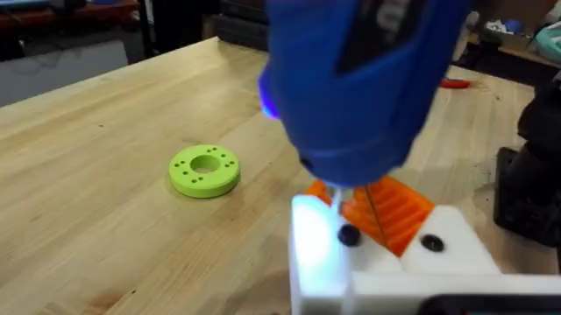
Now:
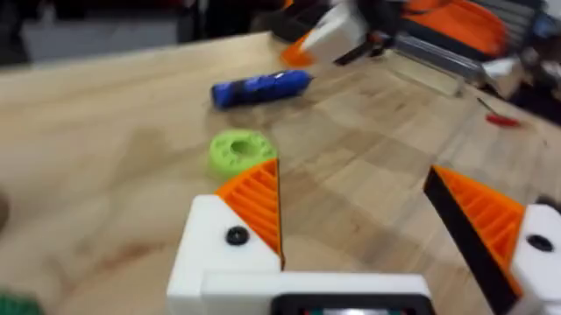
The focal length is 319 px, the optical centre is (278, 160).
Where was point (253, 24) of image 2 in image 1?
[204, 31]
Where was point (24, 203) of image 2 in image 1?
out of view
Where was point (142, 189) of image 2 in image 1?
[103, 230]
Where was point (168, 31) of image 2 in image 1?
[117, 52]
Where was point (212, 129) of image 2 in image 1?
[169, 150]
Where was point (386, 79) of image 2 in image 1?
hidden
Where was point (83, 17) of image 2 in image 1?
[20, 55]
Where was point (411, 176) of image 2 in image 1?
hidden
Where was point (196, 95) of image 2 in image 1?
[148, 118]
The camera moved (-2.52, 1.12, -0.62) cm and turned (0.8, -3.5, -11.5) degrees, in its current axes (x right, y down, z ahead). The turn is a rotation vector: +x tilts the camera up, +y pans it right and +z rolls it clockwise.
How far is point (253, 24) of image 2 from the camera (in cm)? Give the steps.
In image 1: (204, 31)
Lens distortion: small
With the camera's turn undone = (204, 31) rotated by (-0.8, 3.5, 11.5) degrees = (251, 27)
Disparity in y = 27 - 24 = 3 px, too small to triangulate
Depth by eye ~ 249.2 cm
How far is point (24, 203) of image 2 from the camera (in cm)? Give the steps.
In image 1: out of view, so can't triangulate
Depth by eye ~ 31.1 cm
